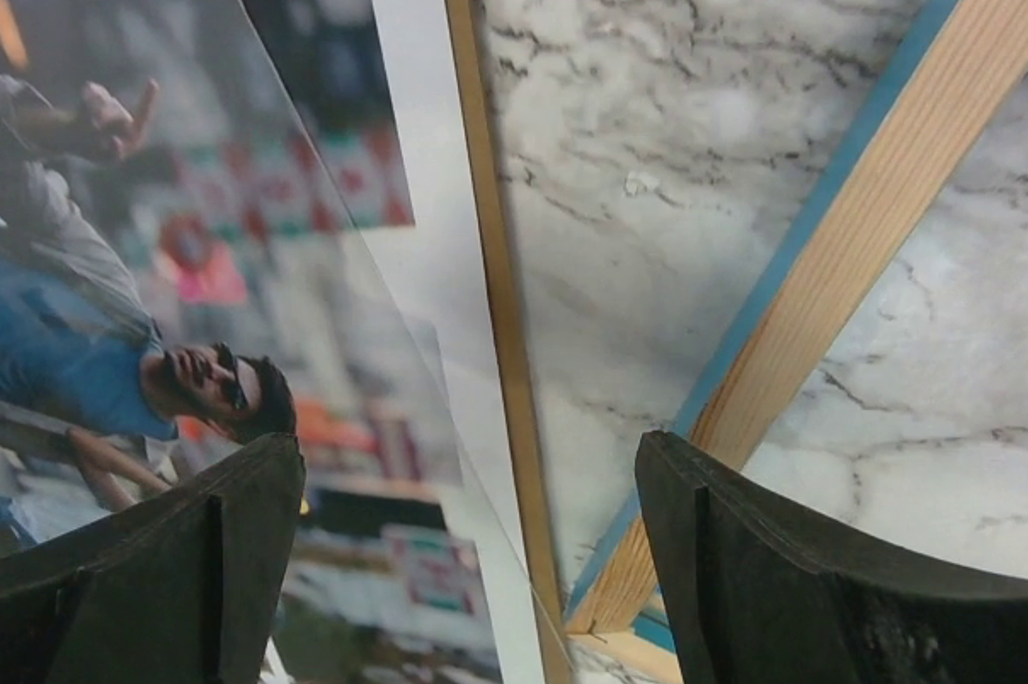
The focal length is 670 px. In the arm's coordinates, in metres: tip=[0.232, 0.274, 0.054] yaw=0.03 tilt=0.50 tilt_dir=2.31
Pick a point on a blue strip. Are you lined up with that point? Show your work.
Blue strip: pixel (925, 36)
Spot straight below the gripper: (518, 371)
Offset right in the picture ~ 0.073 m
Offset up in the picture ~ 0.082 m
Picture right, in the arm's axes = (cos(yaw), sin(yaw)) = (cos(0.03), sin(0.03)) = (1.000, 0.030)
Picture up, in the arm's axes = (-sin(yaw), cos(yaw)) = (-0.030, 1.000)
Move = offset right * picture right + offset up * picture up = 0.073 * (1.000, 0.030) + 0.082 * (-0.030, 1.000) = (0.071, 0.084) m
New position = tip + move = (0.232, 0.274) + (0.071, 0.084) = (0.303, 0.358) m
Length of the move = sqrt(0.071**2 + 0.084**2) = 0.110 m
Lined up (within 0.02 m)? 0.110 >= 0.02, so no
